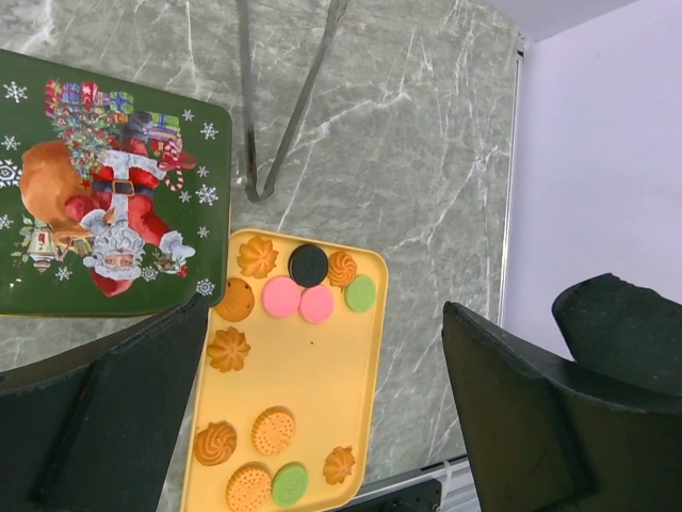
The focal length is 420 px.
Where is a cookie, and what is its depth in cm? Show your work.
Pixel: (282, 296)
Edge pixels: (281, 276), (281, 317)
Size in the image = 317 - 276 = 41 px
Physical size: about 4.3 cm
Depth = focal length * physical size / size in the image = 420 * 4.3 / 41 = 44.0 cm
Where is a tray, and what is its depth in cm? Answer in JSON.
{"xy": [321, 368], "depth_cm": 48.3}
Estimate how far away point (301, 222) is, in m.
0.465
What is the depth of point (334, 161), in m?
0.487
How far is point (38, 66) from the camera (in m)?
0.273
